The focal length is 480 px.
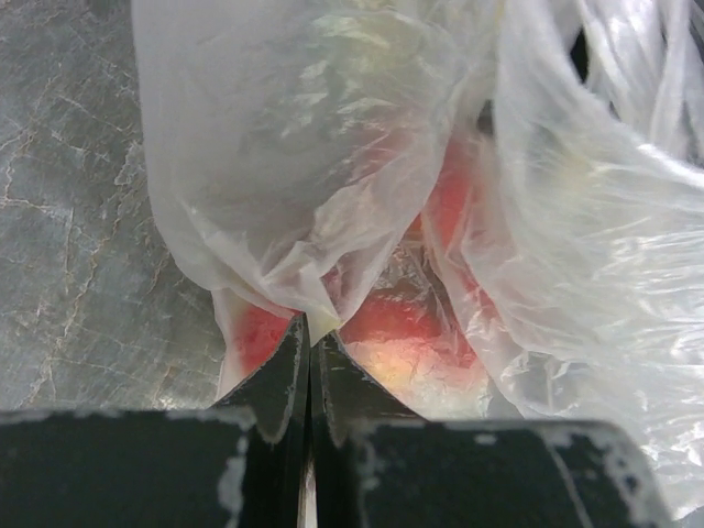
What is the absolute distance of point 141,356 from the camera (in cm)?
21.1

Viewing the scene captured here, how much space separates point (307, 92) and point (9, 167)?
0.405 ft

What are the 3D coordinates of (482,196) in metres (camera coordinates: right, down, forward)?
(0.047, -0.025, 0.177)

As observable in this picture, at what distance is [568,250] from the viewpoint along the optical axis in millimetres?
175

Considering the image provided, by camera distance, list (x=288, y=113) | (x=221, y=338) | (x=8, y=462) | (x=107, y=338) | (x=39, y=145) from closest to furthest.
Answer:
(x=8, y=462)
(x=288, y=113)
(x=39, y=145)
(x=107, y=338)
(x=221, y=338)

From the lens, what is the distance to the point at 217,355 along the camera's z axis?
0.227 metres

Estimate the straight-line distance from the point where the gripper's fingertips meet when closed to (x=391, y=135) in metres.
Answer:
0.069

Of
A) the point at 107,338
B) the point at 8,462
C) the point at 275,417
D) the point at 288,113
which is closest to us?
the point at 8,462

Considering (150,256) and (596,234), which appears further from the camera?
(150,256)

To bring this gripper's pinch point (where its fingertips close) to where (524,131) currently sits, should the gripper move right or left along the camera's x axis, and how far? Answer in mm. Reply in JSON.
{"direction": "right", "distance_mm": 70}

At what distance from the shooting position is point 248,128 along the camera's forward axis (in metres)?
0.162

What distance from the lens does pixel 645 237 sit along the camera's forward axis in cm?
17.0

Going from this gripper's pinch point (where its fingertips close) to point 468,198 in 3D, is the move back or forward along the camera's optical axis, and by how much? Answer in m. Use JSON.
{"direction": "forward", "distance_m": 0.031}

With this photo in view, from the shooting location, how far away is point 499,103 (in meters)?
0.162

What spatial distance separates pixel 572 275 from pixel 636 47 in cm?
7.7

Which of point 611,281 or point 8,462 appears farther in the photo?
point 611,281

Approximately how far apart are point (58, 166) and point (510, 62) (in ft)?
0.575

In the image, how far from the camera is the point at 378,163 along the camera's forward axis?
0.165 meters

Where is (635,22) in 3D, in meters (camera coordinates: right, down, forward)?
(0.088, -0.075, 0.154)

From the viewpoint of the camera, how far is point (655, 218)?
16.7 cm

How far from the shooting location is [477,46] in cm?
15.8

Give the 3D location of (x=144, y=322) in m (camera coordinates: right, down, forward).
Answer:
(-0.094, 0.027, 0.210)

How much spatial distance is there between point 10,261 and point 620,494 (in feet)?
0.715

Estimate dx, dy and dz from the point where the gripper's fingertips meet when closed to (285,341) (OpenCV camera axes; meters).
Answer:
(-0.003, 0.000, -0.034)

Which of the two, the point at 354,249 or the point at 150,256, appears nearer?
the point at 354,249

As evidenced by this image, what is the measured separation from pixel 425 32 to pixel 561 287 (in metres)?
0.102

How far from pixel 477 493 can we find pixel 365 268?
0.134 meters
